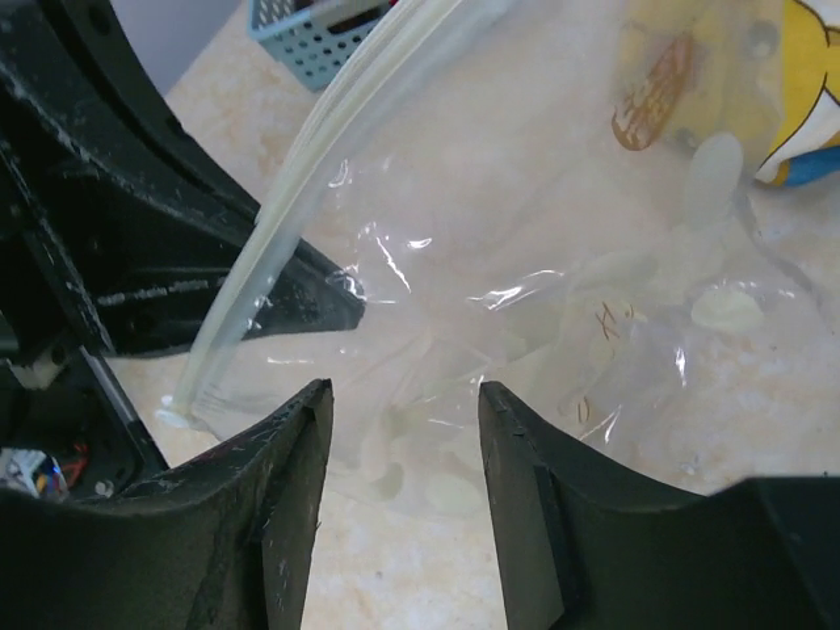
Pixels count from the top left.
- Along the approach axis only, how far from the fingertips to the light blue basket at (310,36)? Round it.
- Around 37 centimeters.
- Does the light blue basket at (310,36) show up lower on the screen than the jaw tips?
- No.
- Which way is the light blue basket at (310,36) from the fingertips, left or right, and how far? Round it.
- Left by 9 centimeters.
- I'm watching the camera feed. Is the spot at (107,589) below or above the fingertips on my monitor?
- Below.
